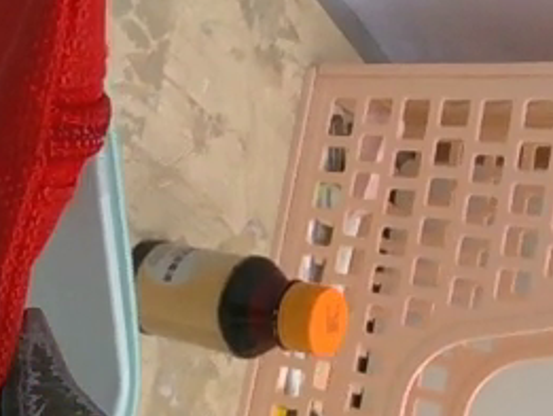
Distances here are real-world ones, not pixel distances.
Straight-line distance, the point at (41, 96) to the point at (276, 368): 421 mm.
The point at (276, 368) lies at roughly 513 mm from the camera.
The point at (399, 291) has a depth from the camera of 487 mm.
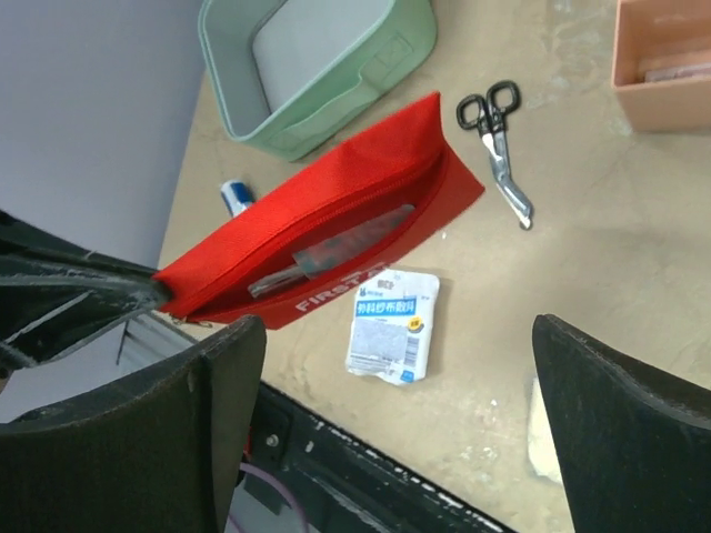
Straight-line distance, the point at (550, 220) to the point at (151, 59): 625 mm.
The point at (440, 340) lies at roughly 464 mm from the camera.
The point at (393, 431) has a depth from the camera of 487 mm.
